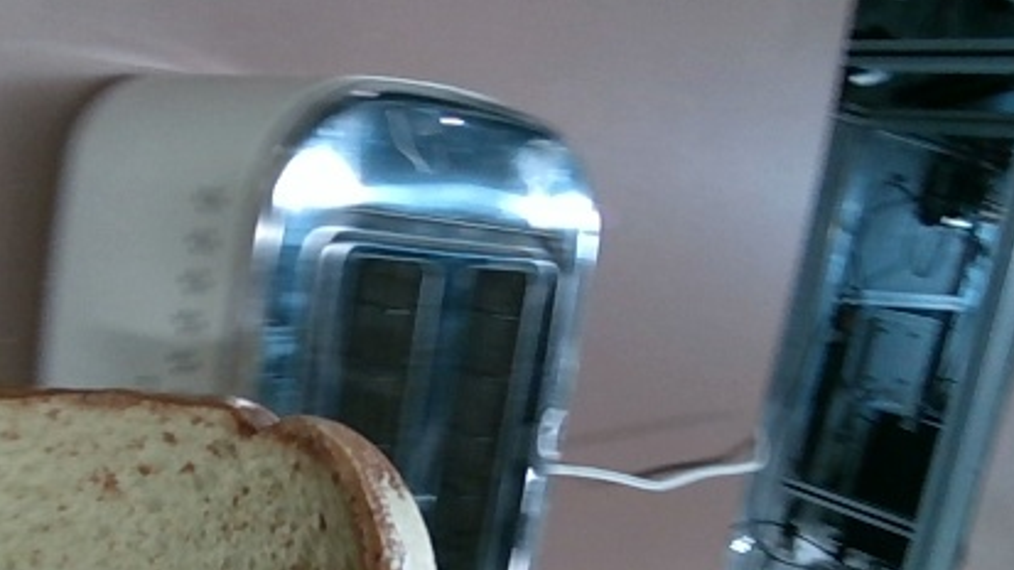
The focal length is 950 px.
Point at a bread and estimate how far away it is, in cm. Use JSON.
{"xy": [114, 561], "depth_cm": 16.9}
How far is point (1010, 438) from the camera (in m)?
1.28
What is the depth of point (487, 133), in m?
0.32
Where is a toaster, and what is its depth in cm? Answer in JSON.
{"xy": [359, 251], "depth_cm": 29.9}
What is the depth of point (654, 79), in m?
0.63
